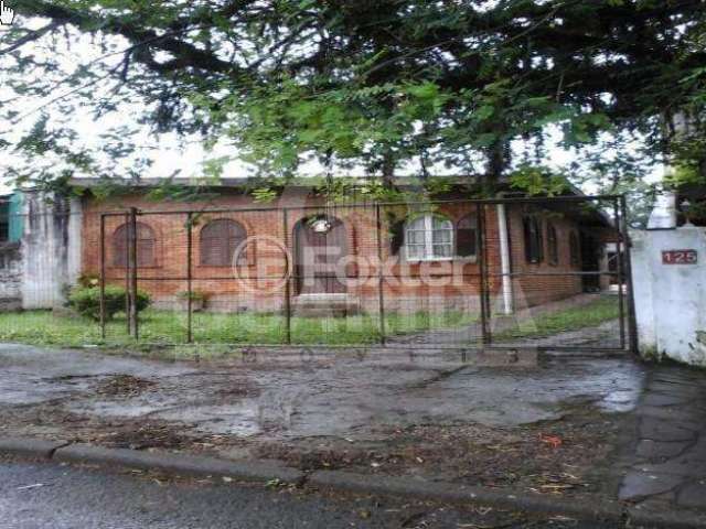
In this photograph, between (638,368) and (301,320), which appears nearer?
(638,368)

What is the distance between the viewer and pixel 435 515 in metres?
3.59

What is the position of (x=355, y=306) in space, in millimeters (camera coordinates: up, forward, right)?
(-995, 14609, 65)

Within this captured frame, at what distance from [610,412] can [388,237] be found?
9.53 m

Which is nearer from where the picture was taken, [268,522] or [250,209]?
[268,522]

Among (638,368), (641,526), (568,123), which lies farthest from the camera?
(638,368)

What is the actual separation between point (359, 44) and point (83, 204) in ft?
40.8

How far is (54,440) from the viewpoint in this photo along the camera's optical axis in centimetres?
494

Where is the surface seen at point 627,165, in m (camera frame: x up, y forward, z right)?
(1.30, 8.20, 3.60)

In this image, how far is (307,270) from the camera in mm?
15445

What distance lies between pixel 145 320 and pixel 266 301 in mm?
2596

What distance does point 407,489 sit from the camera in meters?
3.82

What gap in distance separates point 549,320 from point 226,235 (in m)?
8.31

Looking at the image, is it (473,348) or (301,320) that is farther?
(301,320)

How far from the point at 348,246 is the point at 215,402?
944 cm

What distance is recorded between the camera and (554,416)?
18.2 feet

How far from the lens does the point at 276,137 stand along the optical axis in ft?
14.3

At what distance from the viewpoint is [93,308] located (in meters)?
13.4

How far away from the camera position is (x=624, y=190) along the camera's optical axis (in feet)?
31.2

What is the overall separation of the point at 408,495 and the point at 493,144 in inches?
110

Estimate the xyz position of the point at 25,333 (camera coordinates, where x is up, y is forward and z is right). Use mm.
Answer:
(-1302, 11773, -6177)

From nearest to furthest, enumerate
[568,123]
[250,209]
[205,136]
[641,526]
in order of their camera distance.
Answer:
[641,526] < [568,123] < [205,136] < [250,209]

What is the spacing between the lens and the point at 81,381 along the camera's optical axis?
7.45m
